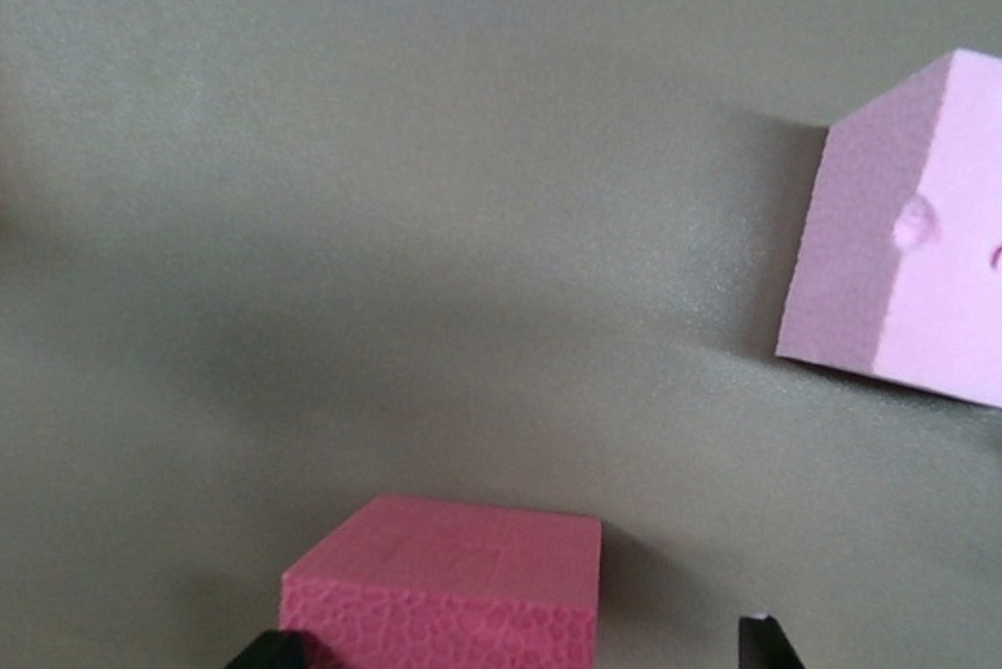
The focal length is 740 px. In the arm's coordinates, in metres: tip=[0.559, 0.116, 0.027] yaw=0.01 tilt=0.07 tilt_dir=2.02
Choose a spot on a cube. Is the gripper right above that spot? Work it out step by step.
Cube: pixel (443, 666)
Spot straight below the gripper: (522, 629)
Offset right in the image ≈ -0.012 m
Offset up in the image ≈ 0.005 m (as if seen from straight overhead; perspective puts the point's pixel below the landing spot)
Image right, in the arm's axes = (cos(yaw), sin(yaw)) = (cos(0.01), sin(0.01)) = (1.000, 0.010)
Image up, in the arm's axes = (-sin(yaw), cos(yaw)) = (-0.010, 1.000)
Move = offset right · image right + offset up · image up = -0.012 · (1.000, 0.010) + 0.005 · (-0.010, 1.000) = (-0.012, 0.005) m
Target = tip + move = (0.559, 0.116) + (-0.012, 0.005) = (0.547, 0.121) m
Distance to move = √((-0.012)² + 0.005²) = 0.013 m
Lined up (within 0.02 m)? 0.013 < 0.02, so yes
